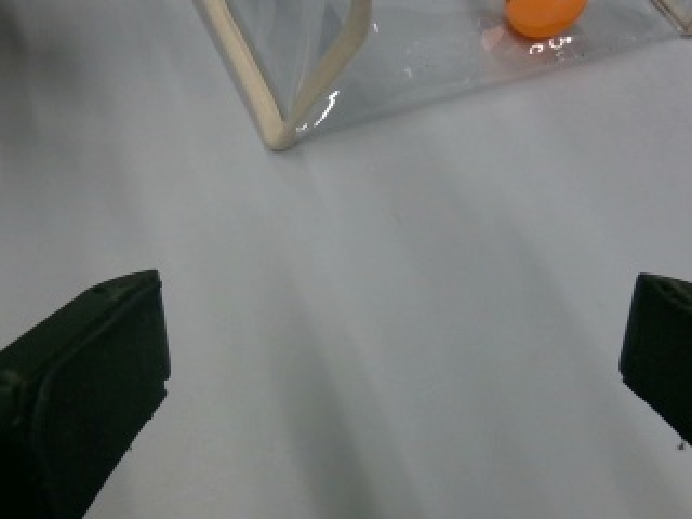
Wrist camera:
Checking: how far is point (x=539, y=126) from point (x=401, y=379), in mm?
141 millimeters or so.
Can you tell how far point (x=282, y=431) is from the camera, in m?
I'd say 0.165 meters.
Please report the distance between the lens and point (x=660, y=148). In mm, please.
It's about 224 millimeters away.
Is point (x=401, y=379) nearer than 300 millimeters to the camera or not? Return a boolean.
true
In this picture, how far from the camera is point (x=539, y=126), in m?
Roughly 0.226 meters.
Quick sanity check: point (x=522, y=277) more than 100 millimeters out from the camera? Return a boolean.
true
